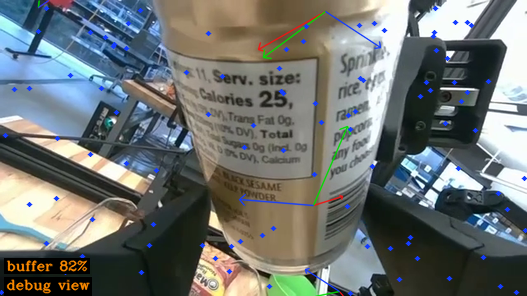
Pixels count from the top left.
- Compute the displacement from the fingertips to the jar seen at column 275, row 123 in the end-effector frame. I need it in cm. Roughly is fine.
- 1 centimeter left, 4 centimeters up and 4 centimeters back.
